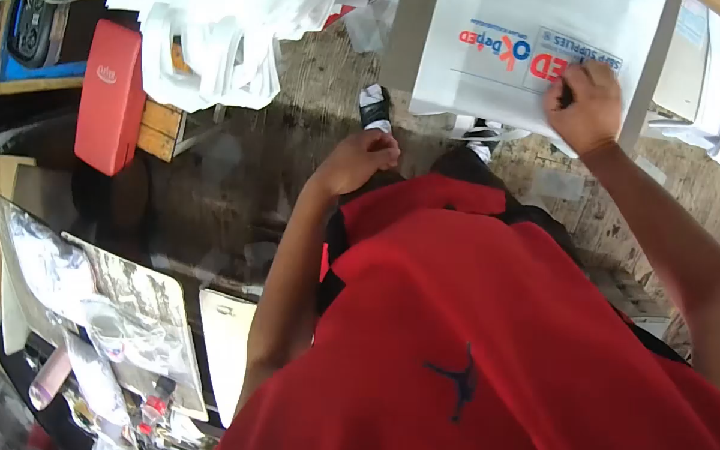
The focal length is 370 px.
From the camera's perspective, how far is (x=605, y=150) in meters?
0.358

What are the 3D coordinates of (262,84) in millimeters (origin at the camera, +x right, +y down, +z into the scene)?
(-145, -192, 487)

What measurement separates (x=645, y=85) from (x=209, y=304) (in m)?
0.868

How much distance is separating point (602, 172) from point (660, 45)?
21.4 cm

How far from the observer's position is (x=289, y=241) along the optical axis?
0.448 m

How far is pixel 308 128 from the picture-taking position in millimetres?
1324

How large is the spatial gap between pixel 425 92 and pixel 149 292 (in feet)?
2.345

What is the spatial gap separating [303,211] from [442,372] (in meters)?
0.280

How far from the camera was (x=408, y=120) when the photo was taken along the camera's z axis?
129.1cm

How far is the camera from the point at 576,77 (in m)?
0.351

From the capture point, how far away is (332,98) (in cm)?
127.5

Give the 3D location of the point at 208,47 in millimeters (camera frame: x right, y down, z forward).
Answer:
(-213, -223, 423)

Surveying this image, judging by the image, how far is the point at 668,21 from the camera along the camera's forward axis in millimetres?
309

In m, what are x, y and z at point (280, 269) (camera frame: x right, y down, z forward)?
(-0.097, 0.054, 0.442)

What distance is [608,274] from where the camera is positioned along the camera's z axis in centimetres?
140.6

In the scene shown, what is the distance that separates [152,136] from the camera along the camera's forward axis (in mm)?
915
